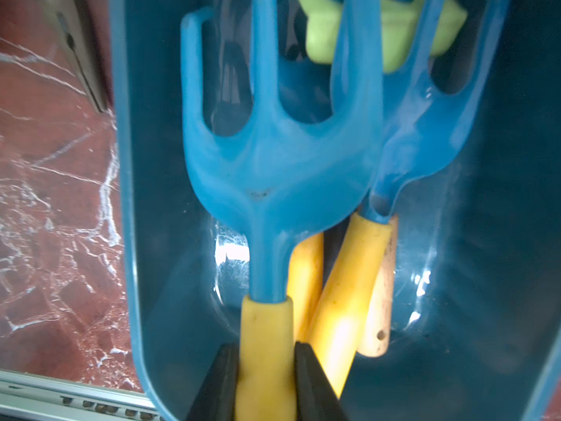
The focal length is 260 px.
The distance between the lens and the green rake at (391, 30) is 4 in.
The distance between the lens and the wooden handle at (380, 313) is 6 in.
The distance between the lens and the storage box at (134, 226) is 4 in.
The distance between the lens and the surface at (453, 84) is 5 in.
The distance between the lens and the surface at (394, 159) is 5 in.
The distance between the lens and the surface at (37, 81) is 6 in.
